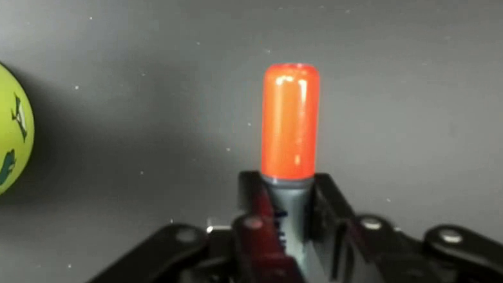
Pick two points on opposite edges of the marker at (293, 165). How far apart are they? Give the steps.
Actual size ≈ 1.8 cm
Edge pixels: (260, 164), (314, 166)
Size in the image = √((314 - 260)² + (166 - 164)²) = 54 px
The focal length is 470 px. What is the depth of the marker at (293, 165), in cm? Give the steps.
Depth = focal length · actual size / size in the image = 470 · 1.8 / 54 = 15.7 cm
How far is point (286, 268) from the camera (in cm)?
10.0
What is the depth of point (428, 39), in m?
0.265
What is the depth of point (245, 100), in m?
0.258
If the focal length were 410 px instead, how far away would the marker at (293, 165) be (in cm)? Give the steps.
Depth = focal length · actual size / size in the image = 410 · 1.8 / 54 = 13.7 cm
